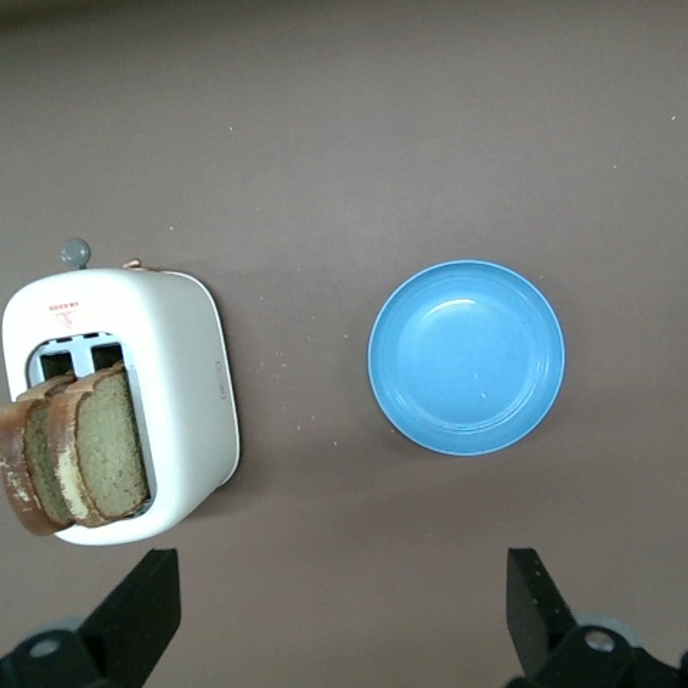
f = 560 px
Question: how far do my fingers have to go to hit the toaster, each way
Use centimeters. Format: JSON Use signs: + is right and up and forward.
Answer: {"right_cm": -15.7, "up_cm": 1.7, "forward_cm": 29.4}

Question: how about the blue plate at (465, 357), up or down from the gripper's centerline in the gripper cam? Format: JSON
Answer: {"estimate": "up"}

Question: The blue plate, relative to the gripper: left side or right side? Format: JSON
Answer: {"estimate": "right"}

Question: Does the bread lie on the left-hand or right-hand side of the gripper? Format: JSON
Answer: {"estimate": "left"}

Question: Tool tip moves 20 cm along its heading. Still short of the blue plate afterwards? Format: JSON
Answer: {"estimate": true}

Question: How far forward must the end effector still travel before its fingertips draw even with the bread? Use centimeters. Format: JSON
Answer: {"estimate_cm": 20.8}

